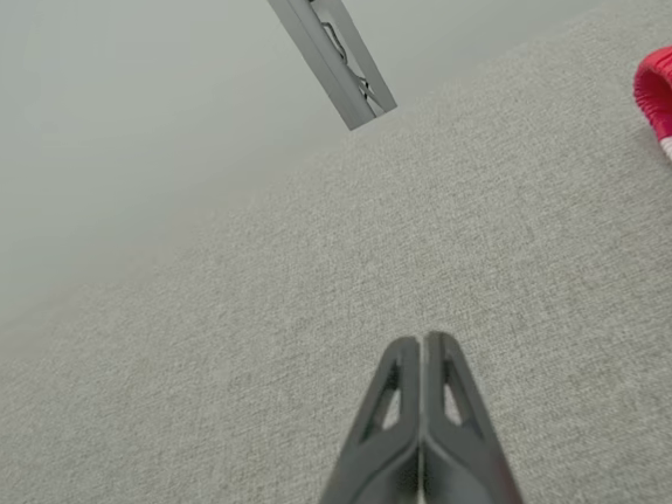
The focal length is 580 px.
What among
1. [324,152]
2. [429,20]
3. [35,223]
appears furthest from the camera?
[35,223]

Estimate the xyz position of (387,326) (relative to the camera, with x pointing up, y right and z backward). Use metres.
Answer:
(-0.029, 0.020, -0.220)

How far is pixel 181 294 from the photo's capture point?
339 millimetres

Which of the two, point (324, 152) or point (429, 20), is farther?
point (429, 20)

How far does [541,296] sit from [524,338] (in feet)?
0.06

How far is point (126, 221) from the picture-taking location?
2.596ft

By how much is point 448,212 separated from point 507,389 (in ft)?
0.35

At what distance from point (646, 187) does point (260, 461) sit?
0.565ft

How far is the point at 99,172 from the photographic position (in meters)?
0.76

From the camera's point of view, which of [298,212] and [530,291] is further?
[298,212]

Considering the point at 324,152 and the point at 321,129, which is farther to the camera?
the point at 321,129

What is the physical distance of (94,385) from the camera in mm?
315

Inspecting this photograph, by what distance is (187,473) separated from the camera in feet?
0.72

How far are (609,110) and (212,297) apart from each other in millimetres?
217

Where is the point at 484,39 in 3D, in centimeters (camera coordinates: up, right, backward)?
(24.1, 16.8, -65.9)

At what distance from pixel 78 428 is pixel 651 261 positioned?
26.5 centimetres

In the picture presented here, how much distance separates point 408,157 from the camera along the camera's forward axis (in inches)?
12.71

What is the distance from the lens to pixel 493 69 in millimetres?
371

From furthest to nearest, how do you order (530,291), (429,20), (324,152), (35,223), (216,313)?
(35,223) → (429,20) → (324,152) → (216,313) → (530,291)

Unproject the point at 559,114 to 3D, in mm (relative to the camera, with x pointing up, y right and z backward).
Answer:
(67, 107, -272)

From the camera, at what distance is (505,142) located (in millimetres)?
277

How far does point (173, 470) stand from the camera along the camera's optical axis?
227 millimetres
